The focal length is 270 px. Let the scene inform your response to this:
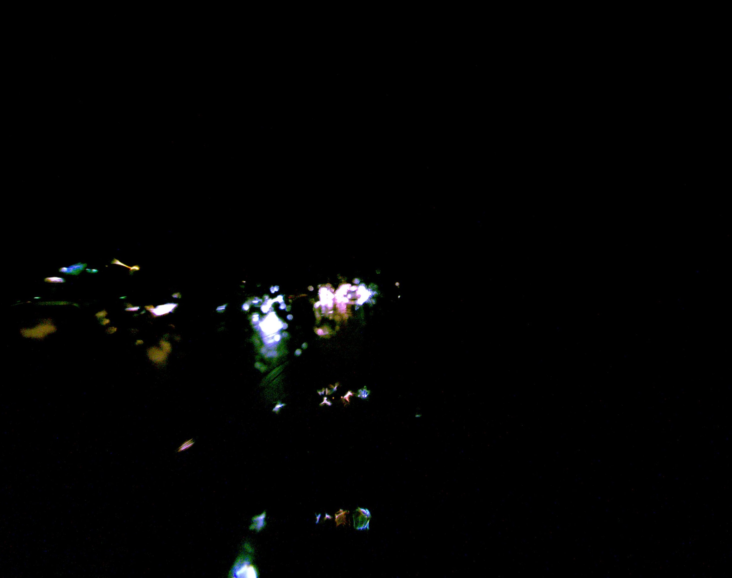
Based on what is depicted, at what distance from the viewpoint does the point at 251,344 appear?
8080mm

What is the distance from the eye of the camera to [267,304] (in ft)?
67.8

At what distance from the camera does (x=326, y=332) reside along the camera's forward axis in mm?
10188

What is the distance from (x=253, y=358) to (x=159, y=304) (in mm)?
7042

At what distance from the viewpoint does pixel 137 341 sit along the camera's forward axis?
1022cm

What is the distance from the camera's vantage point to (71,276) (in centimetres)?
2524

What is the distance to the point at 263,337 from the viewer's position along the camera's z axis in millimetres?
9129

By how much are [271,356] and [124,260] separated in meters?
49.1

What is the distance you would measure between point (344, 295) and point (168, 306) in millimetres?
48797

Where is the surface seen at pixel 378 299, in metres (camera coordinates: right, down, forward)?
(1.16, 1.84, 40.61)

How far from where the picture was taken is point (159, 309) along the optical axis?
10.6m

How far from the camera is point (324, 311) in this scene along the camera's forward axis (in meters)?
19.2

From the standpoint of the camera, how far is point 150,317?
10.4 metres

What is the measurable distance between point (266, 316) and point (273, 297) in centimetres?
435

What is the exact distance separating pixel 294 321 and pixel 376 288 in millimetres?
27168

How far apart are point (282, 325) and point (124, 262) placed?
44.3m

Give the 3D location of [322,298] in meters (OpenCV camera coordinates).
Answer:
(-7.68, 1.66, 42.93)

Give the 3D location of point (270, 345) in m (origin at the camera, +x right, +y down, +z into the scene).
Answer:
(-2.85, 1.63, 7.72)
